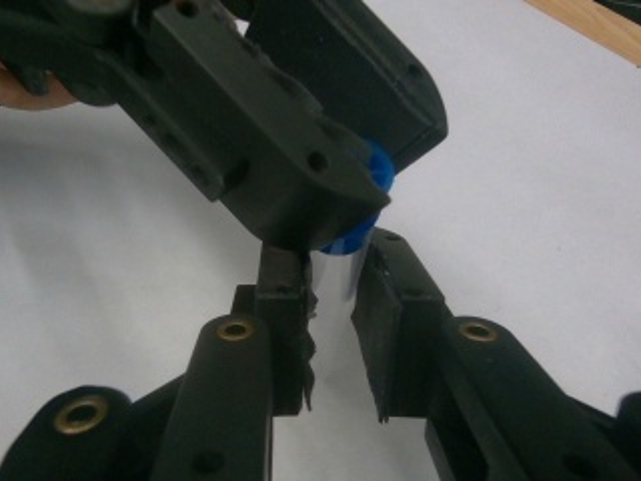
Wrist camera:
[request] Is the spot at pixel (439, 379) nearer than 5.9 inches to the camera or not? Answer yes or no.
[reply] Yes
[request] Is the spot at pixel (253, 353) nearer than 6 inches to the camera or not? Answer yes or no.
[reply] Yes
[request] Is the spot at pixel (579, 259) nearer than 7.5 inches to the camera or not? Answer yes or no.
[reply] No
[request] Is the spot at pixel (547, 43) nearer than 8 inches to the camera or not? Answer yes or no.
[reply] No
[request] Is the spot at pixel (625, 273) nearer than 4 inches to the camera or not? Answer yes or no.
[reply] No
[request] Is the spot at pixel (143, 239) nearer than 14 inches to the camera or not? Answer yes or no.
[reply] Yes
